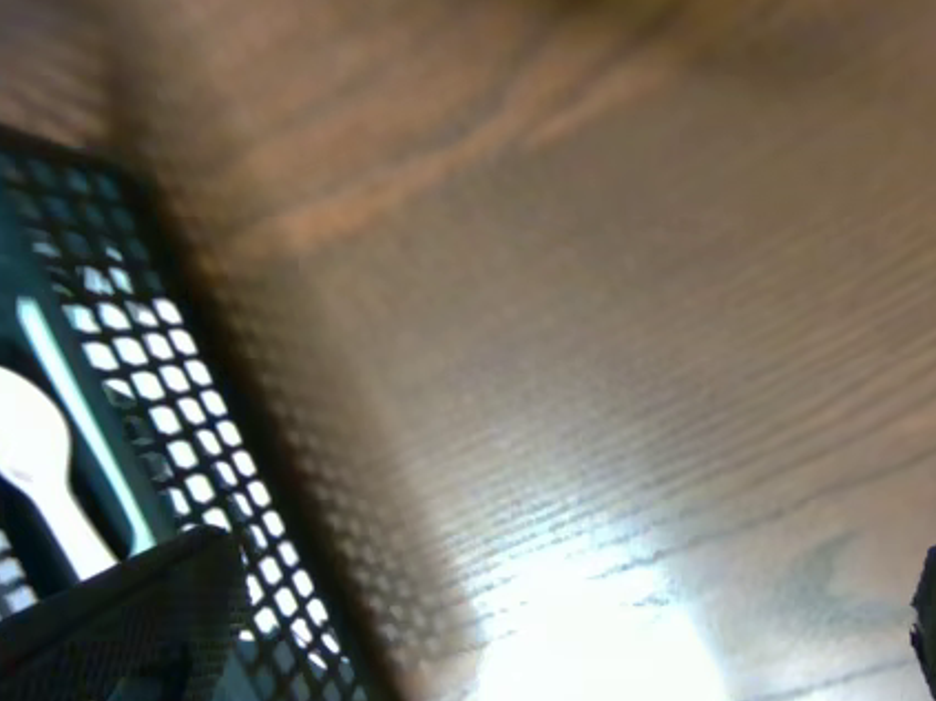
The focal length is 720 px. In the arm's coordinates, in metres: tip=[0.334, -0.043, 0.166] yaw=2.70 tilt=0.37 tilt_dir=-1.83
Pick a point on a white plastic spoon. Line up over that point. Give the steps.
White plastic spoon: pixel (14, 419)
Where the gripper would land: (610, 392)
Error right in the image ≈ -0.231 m
Error up in the image ≈ -0.013 m
Image right, in the arm's axes = (cos(yaw), sin(yaw)) = (cos(2.70), sin(2.70)) = (-0.904, 0.427)
Image up, in the arm's axes = (-sin(yaw), cos(yaw)) = (-0.427, -0.904)
Move = error right * image right + error up * image up = -0.231 * (-0.904, 0.427) + (-0.013) * (-0.427, -0.904) = (0.214, -0.087) m
New position = tip + move = (0.334, -0.043) + (0.214, -0.087) = (0.548, -0.130) m
Length of the move = sqrt(0.214^2 + (-0.087)^2) = 0.231 m
Lined up before moving (within 0.02 m)? 0.231 >= 0.02, so no
